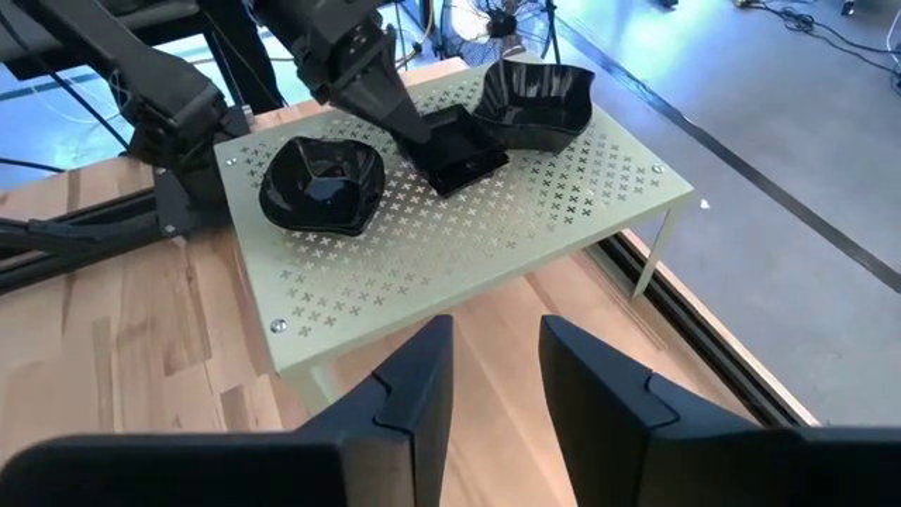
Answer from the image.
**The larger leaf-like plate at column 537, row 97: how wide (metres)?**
0.089 m.

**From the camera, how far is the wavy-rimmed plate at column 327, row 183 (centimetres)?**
32.5 cm.

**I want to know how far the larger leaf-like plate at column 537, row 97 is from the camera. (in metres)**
0.382 m.

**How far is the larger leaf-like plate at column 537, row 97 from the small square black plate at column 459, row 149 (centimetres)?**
8.9 cm.

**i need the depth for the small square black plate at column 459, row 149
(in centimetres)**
34.9 cm.

